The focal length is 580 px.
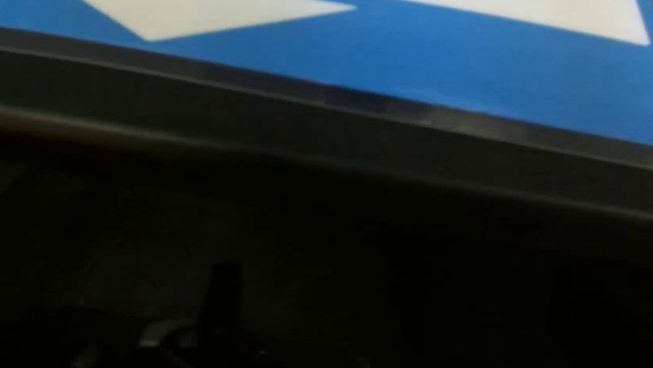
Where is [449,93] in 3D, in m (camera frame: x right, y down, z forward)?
(0.030, -0.022, 0.147)

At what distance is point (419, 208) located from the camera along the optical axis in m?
0.136

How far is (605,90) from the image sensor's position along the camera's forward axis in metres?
0.158

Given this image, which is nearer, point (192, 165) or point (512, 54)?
point (192, 165)

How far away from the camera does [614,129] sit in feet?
0.493

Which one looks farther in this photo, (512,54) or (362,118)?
(512,54)

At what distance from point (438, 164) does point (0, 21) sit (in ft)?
0.361

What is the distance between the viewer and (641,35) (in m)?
0.174

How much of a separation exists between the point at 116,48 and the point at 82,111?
0.066 feet

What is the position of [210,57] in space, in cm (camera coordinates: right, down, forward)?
(-2.8, -3.1, 14.1)

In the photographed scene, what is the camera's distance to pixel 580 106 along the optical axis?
0.153 meters

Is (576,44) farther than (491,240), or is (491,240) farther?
(576,44)

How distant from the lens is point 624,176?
14.2 centimetres

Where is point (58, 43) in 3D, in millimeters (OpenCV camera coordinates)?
(-64, -34, 136)

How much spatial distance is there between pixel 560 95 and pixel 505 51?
1.9 centimetres

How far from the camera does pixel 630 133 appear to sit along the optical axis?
0.494 ft

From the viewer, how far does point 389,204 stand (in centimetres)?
13.5

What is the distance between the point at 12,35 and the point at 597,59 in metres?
0.152

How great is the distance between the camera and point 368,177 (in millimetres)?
131

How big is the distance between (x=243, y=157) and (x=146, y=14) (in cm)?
4.9

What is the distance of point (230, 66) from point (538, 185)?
77 millimetres
